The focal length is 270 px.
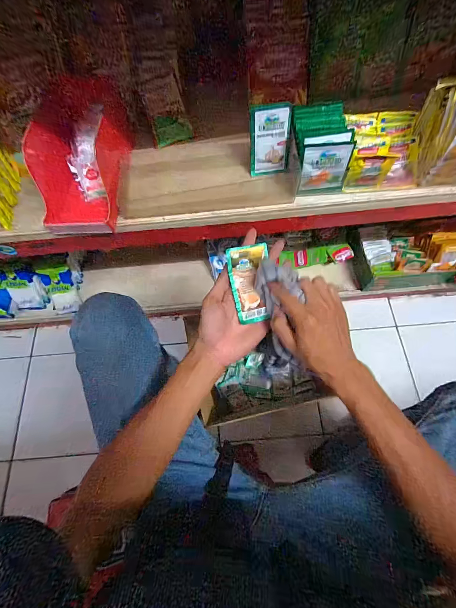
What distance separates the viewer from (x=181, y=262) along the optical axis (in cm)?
91.8

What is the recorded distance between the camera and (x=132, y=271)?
2.901 feet

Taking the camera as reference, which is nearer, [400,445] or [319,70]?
[400,445]

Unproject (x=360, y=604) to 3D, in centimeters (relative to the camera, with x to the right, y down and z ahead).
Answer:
(15.9, 36.1, 33.0)

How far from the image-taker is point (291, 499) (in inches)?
15.80

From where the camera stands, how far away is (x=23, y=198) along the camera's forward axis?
0.53m

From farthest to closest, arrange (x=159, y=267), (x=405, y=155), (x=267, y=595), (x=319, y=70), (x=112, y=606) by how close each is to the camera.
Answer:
(x=159, y=267), (x=319, y=70), (x=405, y=155), (x=267, y=595), (x=112, y=606)

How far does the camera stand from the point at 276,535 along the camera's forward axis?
38.0 centimetres

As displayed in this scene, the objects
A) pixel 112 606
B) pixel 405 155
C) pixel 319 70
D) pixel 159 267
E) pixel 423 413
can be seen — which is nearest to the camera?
pixel 112 606

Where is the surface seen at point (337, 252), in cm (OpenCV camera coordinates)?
(34.3, -16.0, 85.7)

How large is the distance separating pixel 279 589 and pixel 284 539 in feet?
0.16

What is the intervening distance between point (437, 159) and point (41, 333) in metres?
1.14

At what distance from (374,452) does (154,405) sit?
0.28 metres

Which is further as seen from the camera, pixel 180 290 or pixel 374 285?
pixel 180 290

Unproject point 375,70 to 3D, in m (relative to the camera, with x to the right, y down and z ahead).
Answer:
(0.287, -0.455, 0.535)

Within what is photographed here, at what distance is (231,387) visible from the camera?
2.680 feet

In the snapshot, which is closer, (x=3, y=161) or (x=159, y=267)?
(x=3, y=161)

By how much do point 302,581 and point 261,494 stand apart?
0.10 m

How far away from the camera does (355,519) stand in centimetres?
37.2

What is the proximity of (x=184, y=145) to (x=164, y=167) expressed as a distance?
3.12 inches

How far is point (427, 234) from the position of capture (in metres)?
0.81

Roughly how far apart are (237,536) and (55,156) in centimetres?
64.5

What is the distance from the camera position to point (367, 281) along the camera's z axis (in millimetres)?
811
